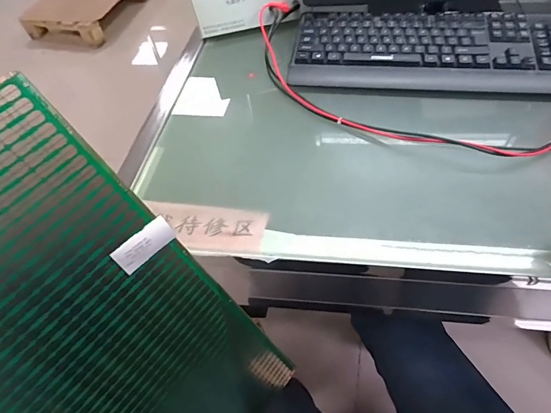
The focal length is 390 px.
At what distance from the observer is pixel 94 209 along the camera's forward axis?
1.143 feet

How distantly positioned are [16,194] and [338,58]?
0.447 m

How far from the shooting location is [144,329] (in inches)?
16.06

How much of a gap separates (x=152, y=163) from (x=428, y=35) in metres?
0.445

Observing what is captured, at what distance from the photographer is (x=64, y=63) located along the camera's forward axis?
2.325 meters

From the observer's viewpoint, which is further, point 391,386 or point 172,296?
point 391,386

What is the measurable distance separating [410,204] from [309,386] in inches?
28.27

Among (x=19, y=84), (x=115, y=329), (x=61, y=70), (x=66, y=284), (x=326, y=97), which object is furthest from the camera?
(x=61, y=70)

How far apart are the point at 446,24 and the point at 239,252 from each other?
46.9 cm

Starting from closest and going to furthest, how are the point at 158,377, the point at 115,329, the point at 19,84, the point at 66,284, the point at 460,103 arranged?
the point at 19,84 < the point at 66,284 < the point at 115,329 < the point at 158,377 < the point at 460,103

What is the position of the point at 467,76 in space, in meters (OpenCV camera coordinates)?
(0.272, -0.185, 0.525)

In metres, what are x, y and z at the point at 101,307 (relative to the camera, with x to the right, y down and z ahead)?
(-0.159, 0.094, 0.374)

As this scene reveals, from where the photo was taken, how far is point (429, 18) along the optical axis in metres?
0.587

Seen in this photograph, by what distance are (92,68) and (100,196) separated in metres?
2.438

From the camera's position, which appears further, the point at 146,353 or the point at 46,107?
the point at 146,353

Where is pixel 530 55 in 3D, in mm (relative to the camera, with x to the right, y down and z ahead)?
(356, -212, 510)

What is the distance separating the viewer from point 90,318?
0.369 m

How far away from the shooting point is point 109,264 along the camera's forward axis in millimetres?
370

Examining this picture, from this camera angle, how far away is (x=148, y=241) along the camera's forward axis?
0.381 meters

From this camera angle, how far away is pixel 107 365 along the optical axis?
392 millimetres

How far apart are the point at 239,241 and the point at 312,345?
2.258 feet

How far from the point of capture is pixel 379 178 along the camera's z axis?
0.488m
